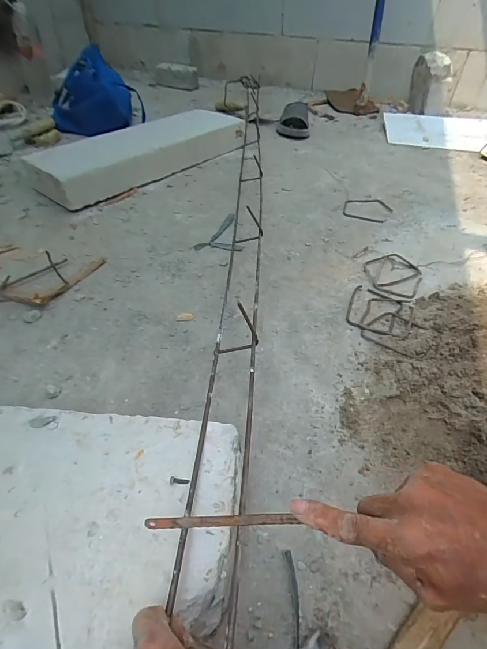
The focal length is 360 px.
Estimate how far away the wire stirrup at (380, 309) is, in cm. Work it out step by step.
Opposite edges: (348, 303), (412, 325)
True size ≈ 11.4 cm
Apparent size = √((412 − 348)² + (325 − 303)²) = 68 px
Distance from the camera = focal length × true size / apparent size = 360 × 11.4 / 68 = 60.4 cm
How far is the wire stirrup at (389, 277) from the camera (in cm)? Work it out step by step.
Opposite edges: (364, 273), (421, 273)
True size ≈ 10.8 cm
Apparent size = 421 − 364 = 57 px
Distance from the camera = focal length × true size / apparent size = 360 × 10.8 / 57 = 68.2 cm
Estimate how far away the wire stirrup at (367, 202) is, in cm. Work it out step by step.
Opposite edges: (344, 203), (392, 212)
True size ≈ 11.8 cm
Apparent size = √((392 − 344)² + (212 − 203)²) = 49 px
Distance from the camera = focal length × true size / apparent size = 360 × 11.8 / 49 = 86.7 cm
